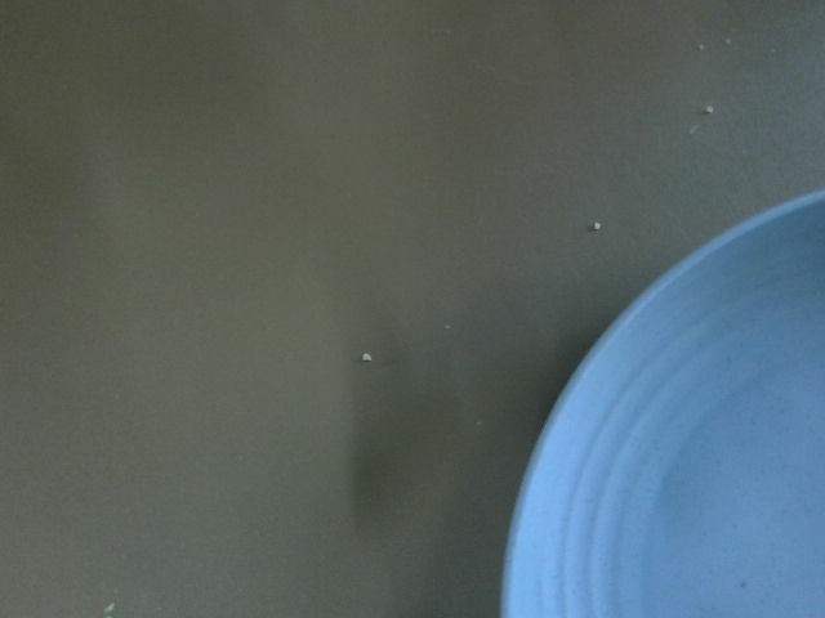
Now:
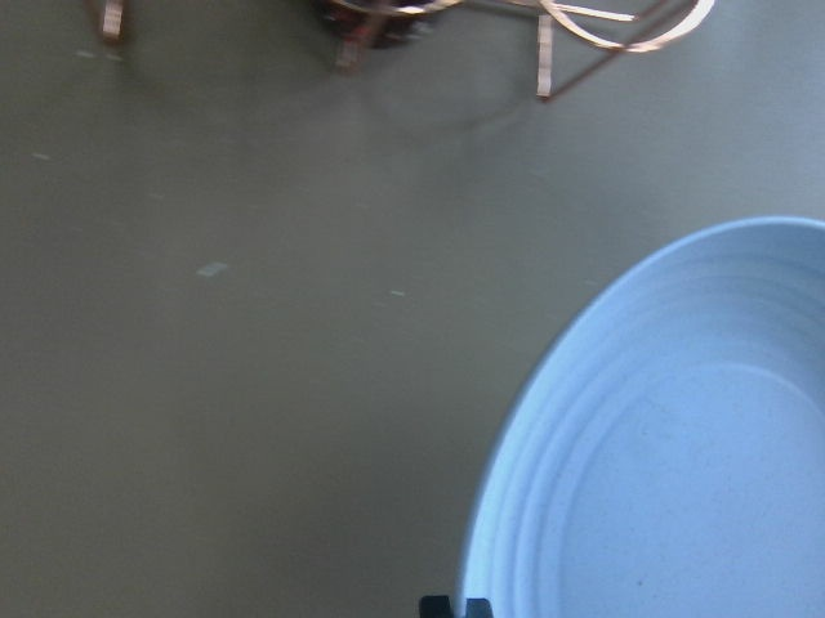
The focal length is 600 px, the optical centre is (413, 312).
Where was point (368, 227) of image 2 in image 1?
out of view
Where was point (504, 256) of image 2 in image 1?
out of view
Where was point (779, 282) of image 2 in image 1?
out of view
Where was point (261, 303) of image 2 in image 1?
out of view
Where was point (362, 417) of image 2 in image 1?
out of view
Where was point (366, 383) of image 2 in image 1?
out of view
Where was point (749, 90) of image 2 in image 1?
out of view
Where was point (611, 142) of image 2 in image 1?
out of view
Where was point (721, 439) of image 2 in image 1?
out of view
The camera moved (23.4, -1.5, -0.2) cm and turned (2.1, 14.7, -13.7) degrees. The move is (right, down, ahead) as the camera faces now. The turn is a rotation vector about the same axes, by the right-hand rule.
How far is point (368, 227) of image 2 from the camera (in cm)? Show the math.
Same point in image 1: out of view, so can't triangulate
Depth by eye ≈ 30.3 cm
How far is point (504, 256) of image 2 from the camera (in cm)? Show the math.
Same point in image 1: out of view, so can't triangulate
Depth by eye ≈ 32.0 cm
